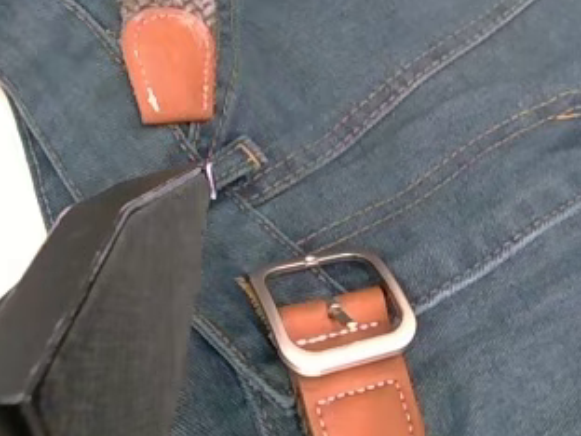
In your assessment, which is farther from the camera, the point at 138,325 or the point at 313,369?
the point at 313,369

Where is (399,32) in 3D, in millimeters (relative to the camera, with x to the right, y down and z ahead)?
(44, -75, 289)

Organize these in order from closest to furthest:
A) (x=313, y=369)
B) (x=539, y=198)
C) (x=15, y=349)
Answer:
(x=15, y=349) → (x=313, y=369) → (x=539, y=198)

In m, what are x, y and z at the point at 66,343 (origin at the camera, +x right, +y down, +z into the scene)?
(-0.019, 0.011, 0.067)

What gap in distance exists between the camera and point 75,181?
10.39 inches

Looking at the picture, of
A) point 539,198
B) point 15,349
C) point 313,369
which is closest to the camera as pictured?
point 15,349

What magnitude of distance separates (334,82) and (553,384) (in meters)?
0.136

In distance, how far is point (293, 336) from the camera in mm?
221

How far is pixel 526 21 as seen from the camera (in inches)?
11.37

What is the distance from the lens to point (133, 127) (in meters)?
0.270

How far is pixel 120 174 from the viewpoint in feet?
0.864

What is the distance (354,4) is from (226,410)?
169mm

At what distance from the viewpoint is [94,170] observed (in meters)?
0.264

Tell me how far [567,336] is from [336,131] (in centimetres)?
10.9

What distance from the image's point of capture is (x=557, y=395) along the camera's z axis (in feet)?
0.755

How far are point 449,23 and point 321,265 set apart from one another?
0.120 metres

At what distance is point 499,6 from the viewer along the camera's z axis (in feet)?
0.960

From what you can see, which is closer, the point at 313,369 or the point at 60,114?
the point at 313,369

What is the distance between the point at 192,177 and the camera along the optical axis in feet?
0.334

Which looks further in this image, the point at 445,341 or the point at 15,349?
the point at 445,341

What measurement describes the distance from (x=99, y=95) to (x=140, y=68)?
0.027 meters

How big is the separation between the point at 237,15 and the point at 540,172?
13.5cm

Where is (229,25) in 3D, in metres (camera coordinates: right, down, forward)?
(-0.023, -0.077, 0.292)
